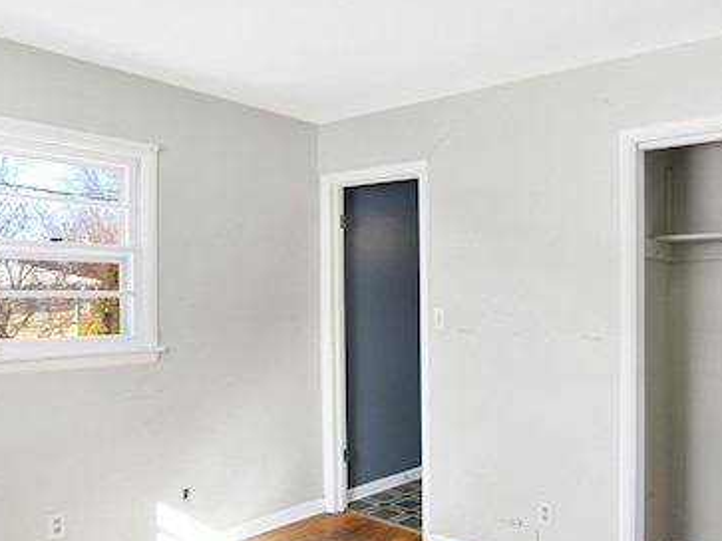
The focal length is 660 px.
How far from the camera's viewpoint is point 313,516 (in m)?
3.97

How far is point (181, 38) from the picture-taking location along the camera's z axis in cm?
289

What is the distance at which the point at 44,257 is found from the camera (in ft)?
9.91

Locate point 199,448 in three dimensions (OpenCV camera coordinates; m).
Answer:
(-0.84, 0.94, 3.49)

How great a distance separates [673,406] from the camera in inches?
129

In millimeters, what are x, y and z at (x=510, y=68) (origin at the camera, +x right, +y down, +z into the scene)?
(706, -937, 3107)

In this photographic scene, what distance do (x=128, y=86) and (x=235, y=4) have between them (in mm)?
1005

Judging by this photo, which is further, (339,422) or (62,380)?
(339,422)

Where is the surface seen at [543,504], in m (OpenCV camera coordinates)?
(0.88, 1.12, 3.02)

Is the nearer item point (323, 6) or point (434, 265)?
point (323, 6)

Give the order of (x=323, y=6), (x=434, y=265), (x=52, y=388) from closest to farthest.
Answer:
(x=323, y=6) → (x=52, y=388) → (x=434, y=265)

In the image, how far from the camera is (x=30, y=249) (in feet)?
9.71

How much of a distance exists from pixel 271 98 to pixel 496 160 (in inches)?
50.3

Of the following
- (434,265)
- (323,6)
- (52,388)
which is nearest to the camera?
(323,6)

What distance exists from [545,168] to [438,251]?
734 millimetres

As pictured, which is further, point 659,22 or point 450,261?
point 450,261

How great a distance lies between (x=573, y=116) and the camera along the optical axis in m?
3.01

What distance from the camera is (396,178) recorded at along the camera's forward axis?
12.3 ft

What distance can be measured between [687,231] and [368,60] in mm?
1802

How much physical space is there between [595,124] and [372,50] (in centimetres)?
104

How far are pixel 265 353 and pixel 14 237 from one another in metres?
1.40

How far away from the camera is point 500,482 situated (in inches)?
126

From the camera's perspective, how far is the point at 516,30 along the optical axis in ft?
8.83
